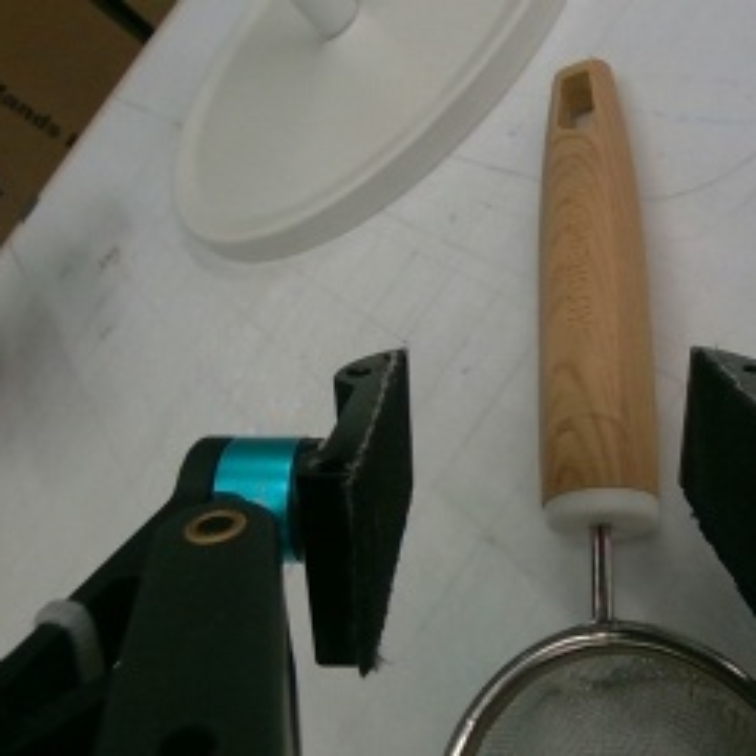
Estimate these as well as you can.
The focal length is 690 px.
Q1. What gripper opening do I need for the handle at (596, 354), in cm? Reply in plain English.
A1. Side to side, the width of the handle at (596, 354) is about 2.1cm.

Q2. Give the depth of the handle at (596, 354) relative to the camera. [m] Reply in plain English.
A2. From the lens, the handle at (596, 354) is about 0.131m away.

